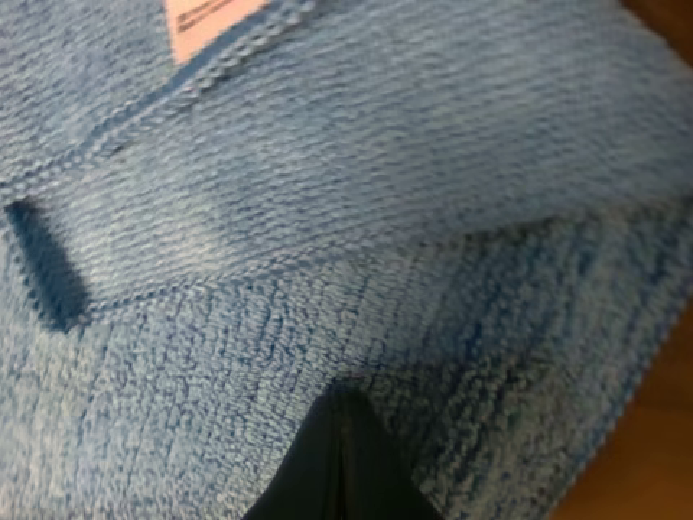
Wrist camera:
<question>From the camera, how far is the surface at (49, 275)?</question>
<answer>Somewhere near 3.9 in.</answer>
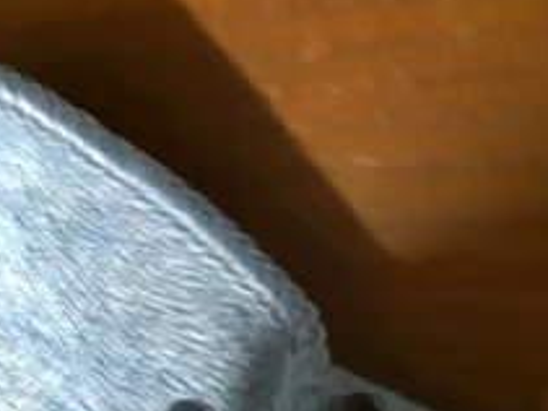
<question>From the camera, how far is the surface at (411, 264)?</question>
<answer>Somewhere near 4.2 in.</answer>
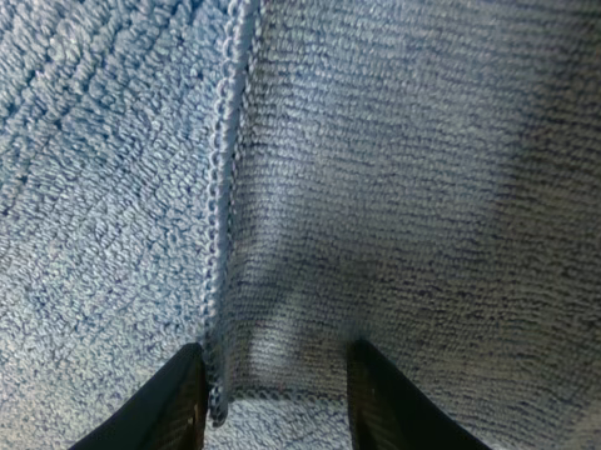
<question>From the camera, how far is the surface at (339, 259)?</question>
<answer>Somewhere near 3.5 in.</answer>
